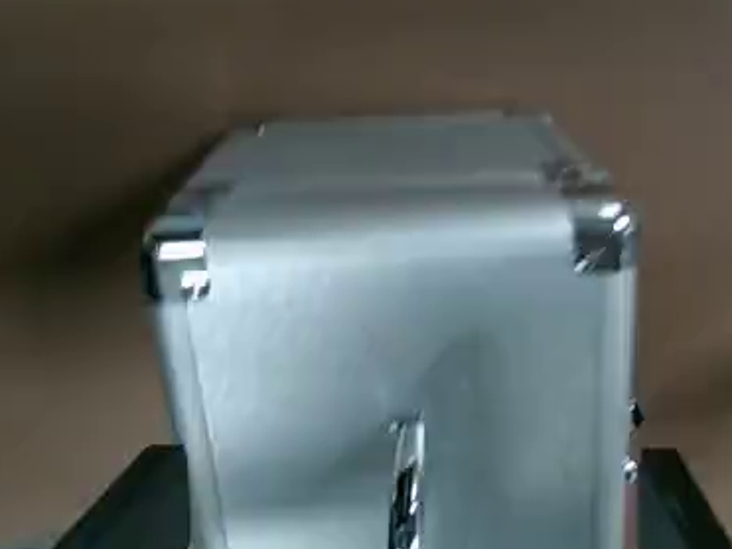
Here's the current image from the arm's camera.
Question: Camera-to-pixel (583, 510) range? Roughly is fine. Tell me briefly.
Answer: Looking through the camera, pixel (583, 510) is about 28cm away.

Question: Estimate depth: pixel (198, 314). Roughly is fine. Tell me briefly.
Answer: The range from the camera to pixel (198, 314) is 25cm.

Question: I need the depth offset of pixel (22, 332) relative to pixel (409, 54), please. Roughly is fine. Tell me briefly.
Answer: Along the optical axis, pixel (22, 332) is offset behind pixel (409, 54) by 6cm.

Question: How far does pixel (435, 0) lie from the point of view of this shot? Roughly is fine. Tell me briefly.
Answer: The depth of pixel (435, 0) is 35cm.

